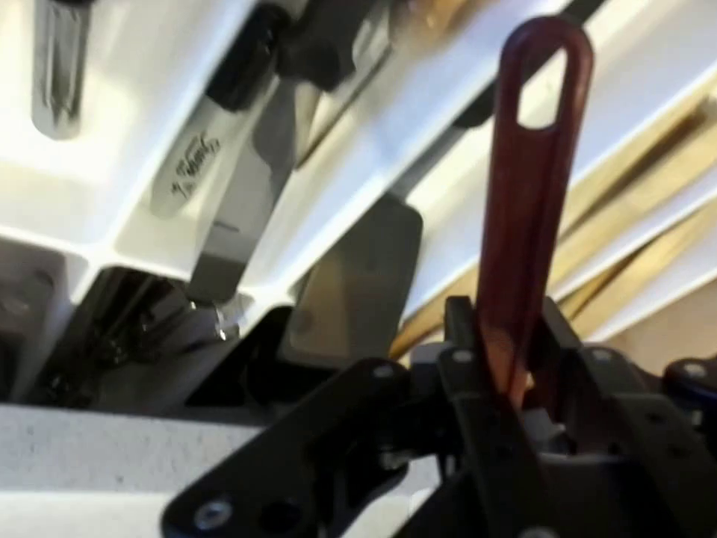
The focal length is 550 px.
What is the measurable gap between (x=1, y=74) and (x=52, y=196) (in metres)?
0.06

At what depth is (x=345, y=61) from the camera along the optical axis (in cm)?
22.7

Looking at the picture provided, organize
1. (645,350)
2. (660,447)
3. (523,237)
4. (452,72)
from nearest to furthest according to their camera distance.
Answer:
(660,447)
(523,237)
(452,72)
(645,350)

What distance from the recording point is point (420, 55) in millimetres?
229

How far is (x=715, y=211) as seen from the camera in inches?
13.04

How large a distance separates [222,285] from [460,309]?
0.684ft

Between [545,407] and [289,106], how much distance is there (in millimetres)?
172

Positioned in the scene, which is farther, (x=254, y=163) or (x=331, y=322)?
(x=331, y=322)

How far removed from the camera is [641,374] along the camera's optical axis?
0.12 meters

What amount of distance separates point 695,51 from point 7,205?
328 millimetres

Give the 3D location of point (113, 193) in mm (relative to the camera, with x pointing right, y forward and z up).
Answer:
(-126, 294, 39)

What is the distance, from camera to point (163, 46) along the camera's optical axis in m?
0.25

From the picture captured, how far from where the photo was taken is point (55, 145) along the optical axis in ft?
0.94

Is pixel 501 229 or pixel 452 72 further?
pixel 452 72

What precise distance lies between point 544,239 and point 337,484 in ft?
0.23

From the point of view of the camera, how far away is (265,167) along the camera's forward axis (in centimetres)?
27.2

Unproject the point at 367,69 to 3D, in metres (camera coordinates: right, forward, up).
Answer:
(0.005, 0.255, 0.092)

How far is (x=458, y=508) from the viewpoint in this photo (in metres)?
0.08

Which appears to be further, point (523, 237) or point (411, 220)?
point (411, 220)

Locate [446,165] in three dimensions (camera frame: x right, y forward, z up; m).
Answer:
(0.054, 0.334, 0.064)

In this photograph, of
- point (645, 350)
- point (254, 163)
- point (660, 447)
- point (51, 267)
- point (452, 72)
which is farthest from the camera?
point (645, 350)

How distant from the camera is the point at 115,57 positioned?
253mm

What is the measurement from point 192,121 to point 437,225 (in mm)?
174
